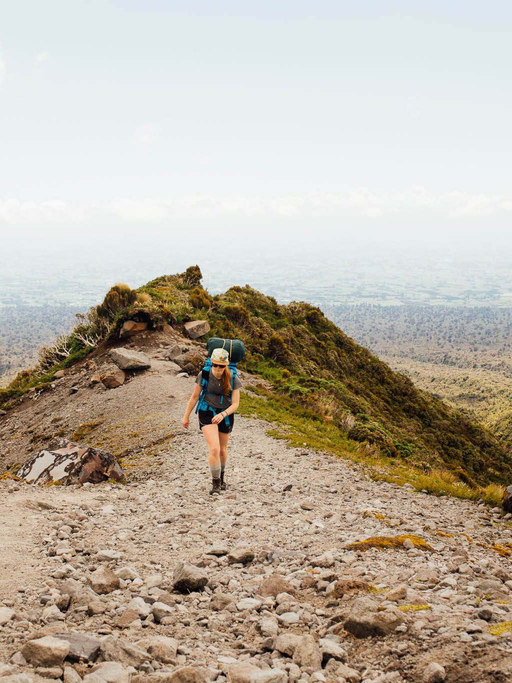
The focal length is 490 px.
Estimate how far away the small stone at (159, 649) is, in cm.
401.6
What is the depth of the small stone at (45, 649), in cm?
377.7
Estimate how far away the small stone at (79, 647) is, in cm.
391.6
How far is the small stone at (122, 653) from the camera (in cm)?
386.1
